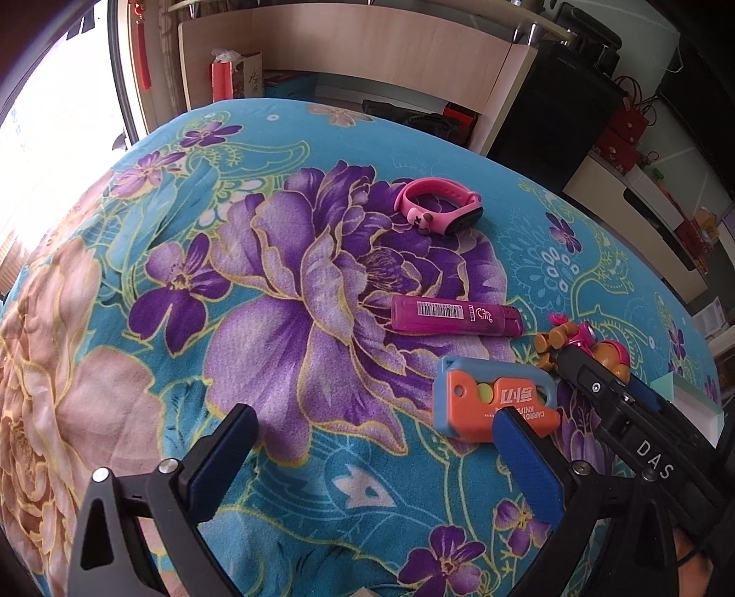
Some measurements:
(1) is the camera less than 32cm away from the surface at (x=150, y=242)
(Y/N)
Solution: Y
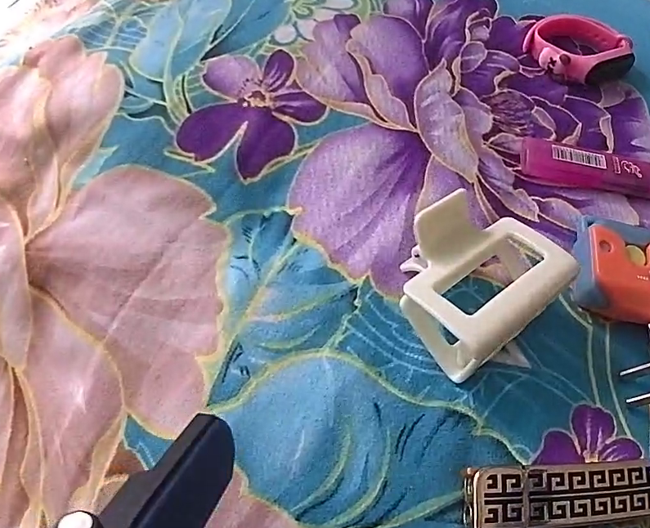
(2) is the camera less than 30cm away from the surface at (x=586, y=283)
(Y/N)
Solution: Y
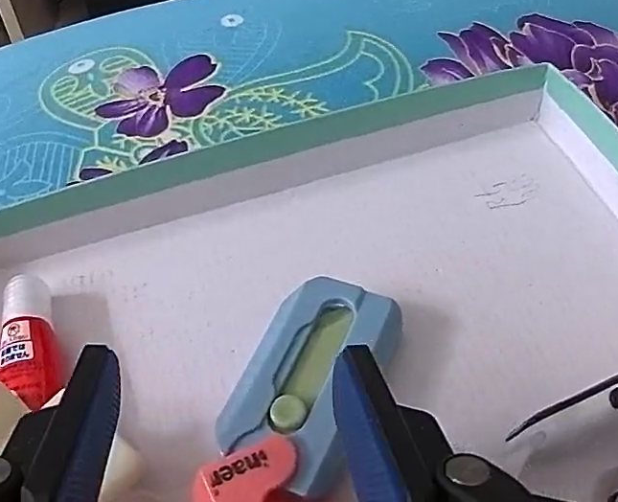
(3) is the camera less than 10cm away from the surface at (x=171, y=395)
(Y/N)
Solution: N
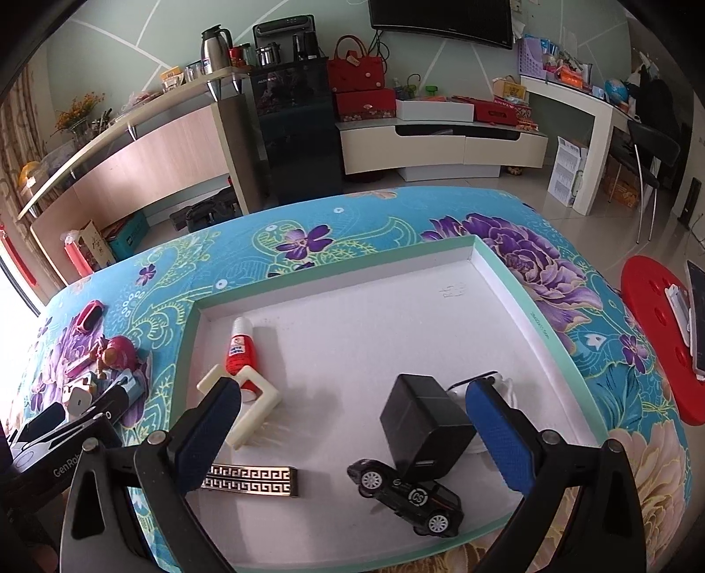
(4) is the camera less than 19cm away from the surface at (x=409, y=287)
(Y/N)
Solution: N
